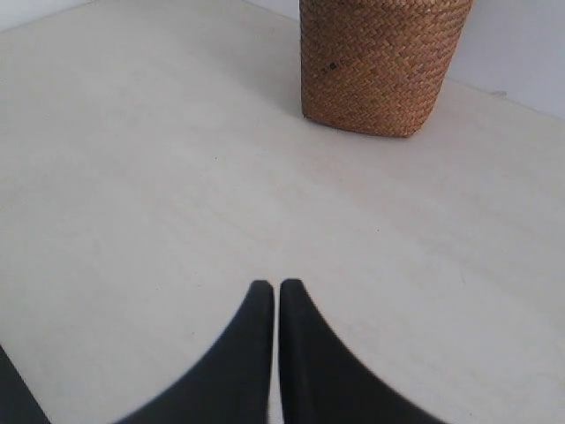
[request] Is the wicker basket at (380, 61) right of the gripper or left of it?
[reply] Right
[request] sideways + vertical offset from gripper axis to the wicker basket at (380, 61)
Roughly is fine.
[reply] Right by 12 cm / up by 4 cm
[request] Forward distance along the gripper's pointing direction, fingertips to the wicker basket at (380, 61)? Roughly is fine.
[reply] Around 41 cm
